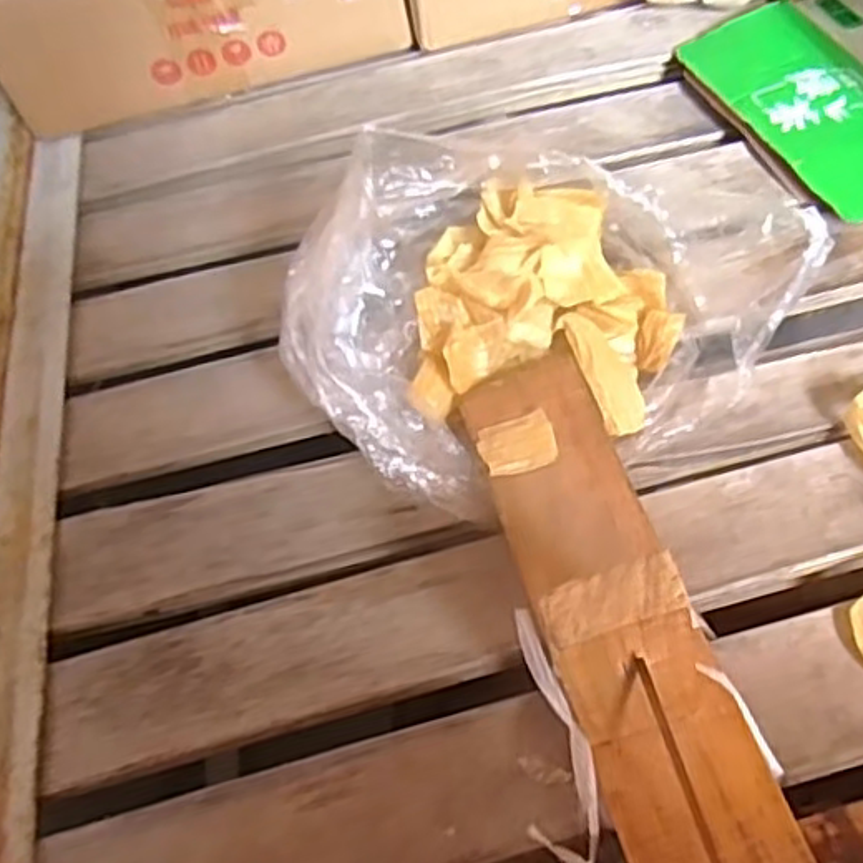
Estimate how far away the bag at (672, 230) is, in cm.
46.1
